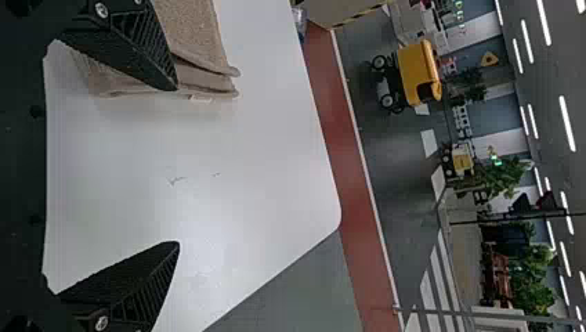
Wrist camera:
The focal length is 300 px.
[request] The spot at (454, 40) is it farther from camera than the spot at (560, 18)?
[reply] yep
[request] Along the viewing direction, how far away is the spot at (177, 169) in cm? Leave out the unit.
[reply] 28
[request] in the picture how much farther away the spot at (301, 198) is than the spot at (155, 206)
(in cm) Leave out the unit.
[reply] 20
